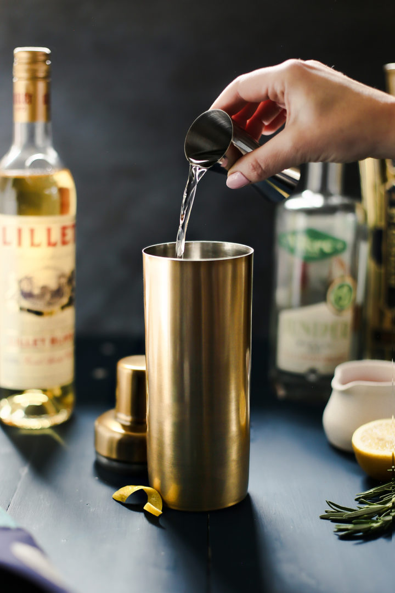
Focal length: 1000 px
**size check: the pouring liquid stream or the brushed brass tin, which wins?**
The brushed brass tin.

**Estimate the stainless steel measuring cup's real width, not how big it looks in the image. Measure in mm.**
Approx. 34 mm.

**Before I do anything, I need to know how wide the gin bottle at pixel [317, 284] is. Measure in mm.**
Approx. 81 mm.

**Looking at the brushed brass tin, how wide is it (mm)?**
Approx. 69 mm.

